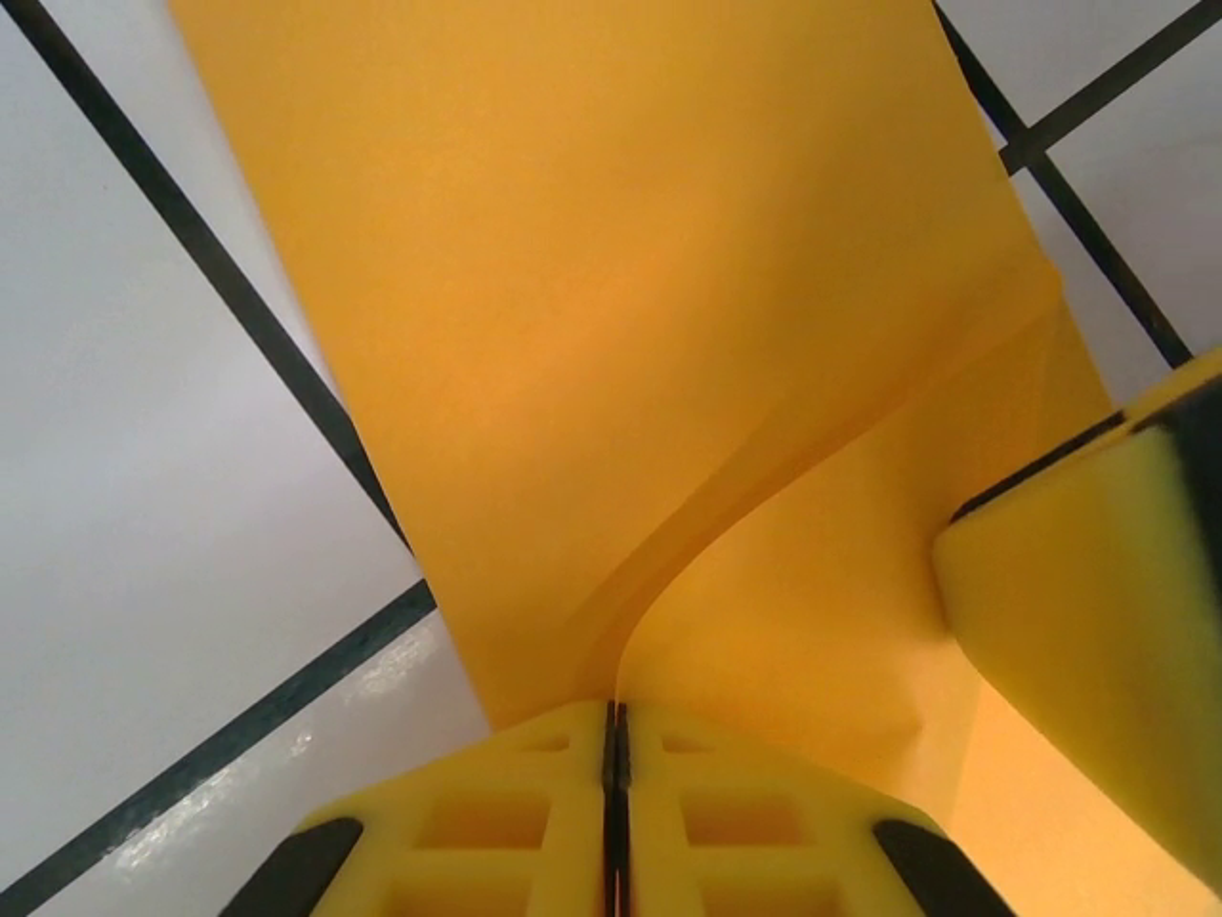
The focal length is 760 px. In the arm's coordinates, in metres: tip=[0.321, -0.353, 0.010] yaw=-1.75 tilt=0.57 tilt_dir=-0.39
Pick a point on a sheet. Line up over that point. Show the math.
Sheet: pixel (631, 287)
Where the gripper would land: (617, 735)
Gap right in the picture: about 0.002 m
Gap up in the picture: about 0.056 m
Picture right, in the arm's axes = (cos(yaw), sin(yaw)) = (cos(-1.75), sin(-1.75)) = (-0.178, -0.984)
Picture up, in the arm's axes = (-sin(yaw), cos(yaw)) = (0.984, -0.178)
Move = gap right * picture right + gap up * picture up = 0.002 * (-0.178, -0.984) + 0.056 * (0.984, -0.178) = (0.055, -0.012) m
Target = tip + move = (0.321, -0.353) + (0.055, -0.012) = (0.376, -0.365) m
Length of the move = sqrt(0.055^2 + (-0.012)^2) = 0.056 m
Lined up before the move (within 0.02 m)? 0.056 >= 0.02, so no
